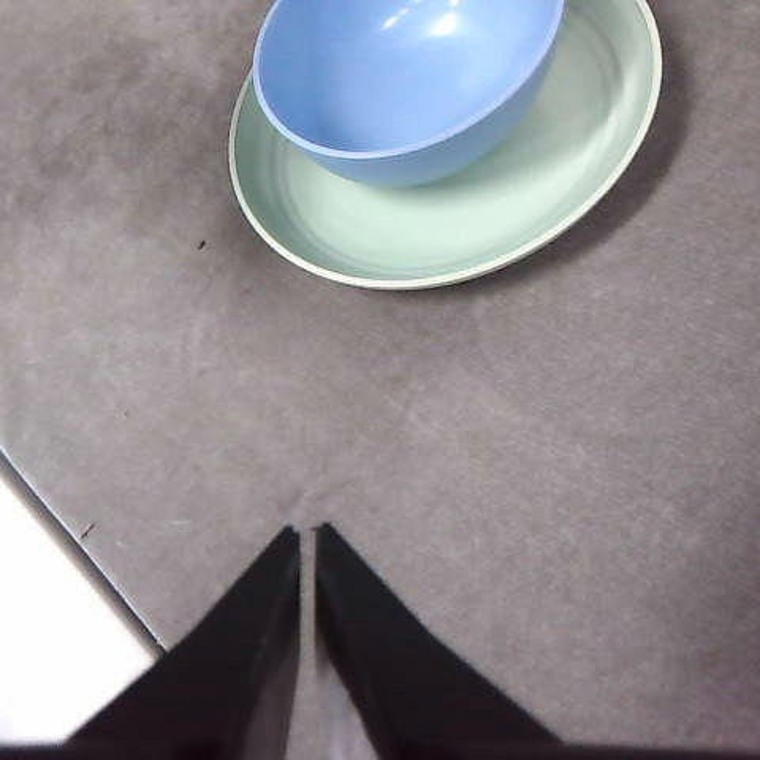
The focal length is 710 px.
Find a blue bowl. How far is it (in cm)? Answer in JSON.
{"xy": [395, 91], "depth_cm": 35.8}
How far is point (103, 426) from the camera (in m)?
0.359
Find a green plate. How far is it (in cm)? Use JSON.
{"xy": [458, 228], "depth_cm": 32.4}
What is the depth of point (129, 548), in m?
0.330
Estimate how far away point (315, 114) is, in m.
0.346
